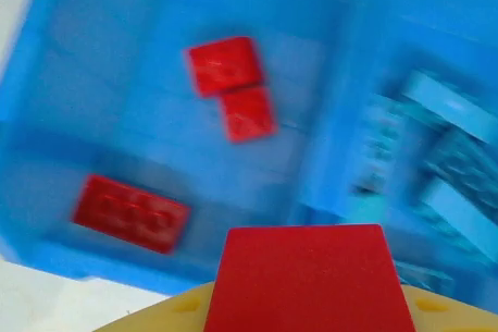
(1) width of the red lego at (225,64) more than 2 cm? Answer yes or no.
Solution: Yes.
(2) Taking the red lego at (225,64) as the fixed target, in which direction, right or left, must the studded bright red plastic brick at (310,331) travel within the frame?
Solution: Left.
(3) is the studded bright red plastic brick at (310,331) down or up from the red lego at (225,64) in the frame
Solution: Down.
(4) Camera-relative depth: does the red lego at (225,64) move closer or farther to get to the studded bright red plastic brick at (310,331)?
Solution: Closer.
